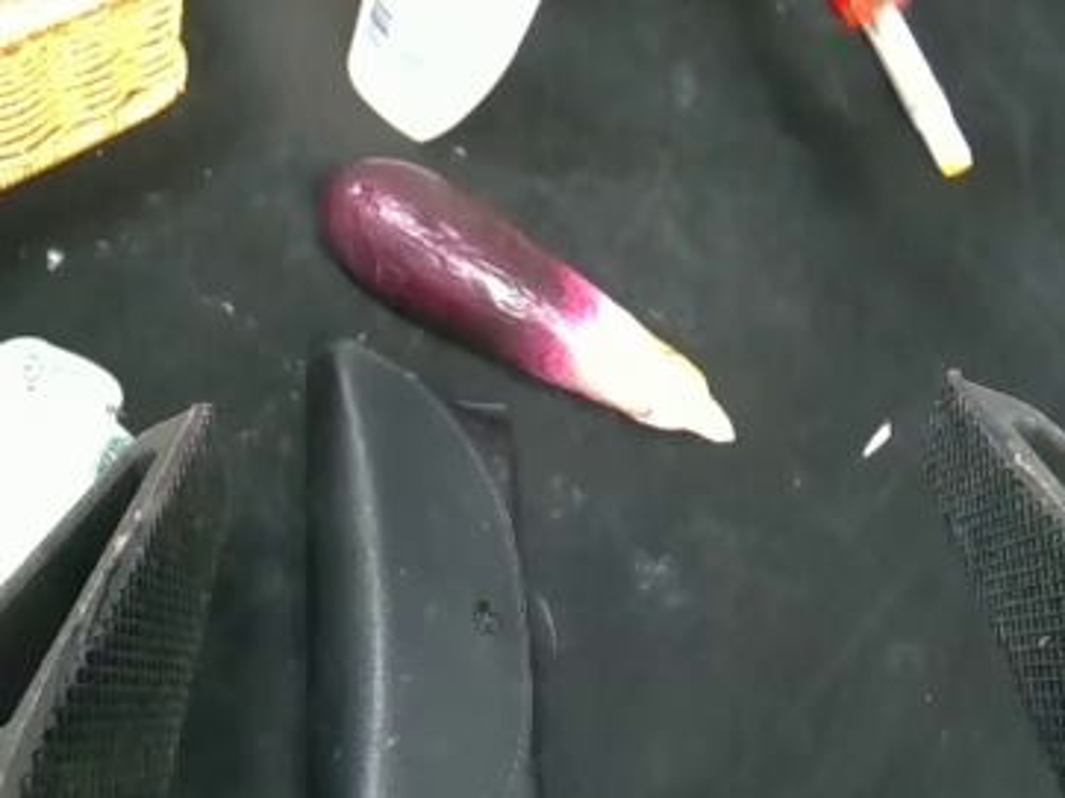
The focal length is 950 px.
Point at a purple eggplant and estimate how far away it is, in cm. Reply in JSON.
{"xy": [436, 254], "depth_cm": 32.2}
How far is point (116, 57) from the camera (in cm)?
30.7
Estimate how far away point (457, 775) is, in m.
0.257
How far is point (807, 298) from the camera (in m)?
0.412
